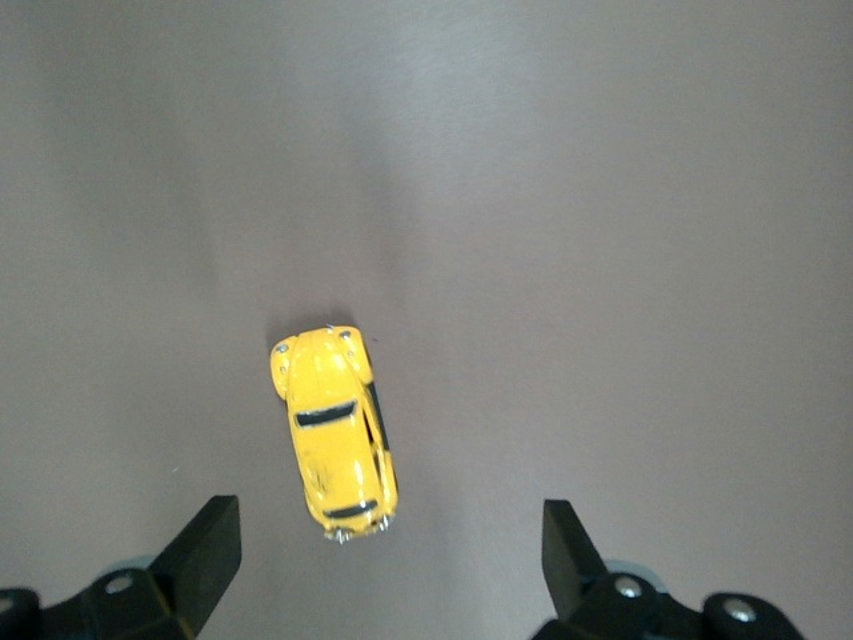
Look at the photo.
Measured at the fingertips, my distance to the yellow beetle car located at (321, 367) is 94 mm.
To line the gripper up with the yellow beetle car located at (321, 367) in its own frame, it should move 39 mm to the left and 30 mm up.
